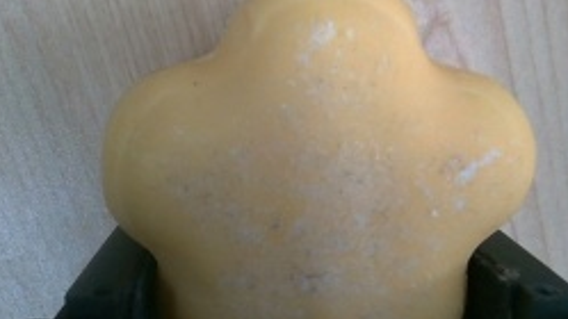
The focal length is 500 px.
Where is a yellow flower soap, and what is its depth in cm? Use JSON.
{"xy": [315, 174], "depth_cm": 6.6}
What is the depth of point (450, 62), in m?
0.096
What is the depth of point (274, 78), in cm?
6.2
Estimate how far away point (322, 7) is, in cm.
6.1
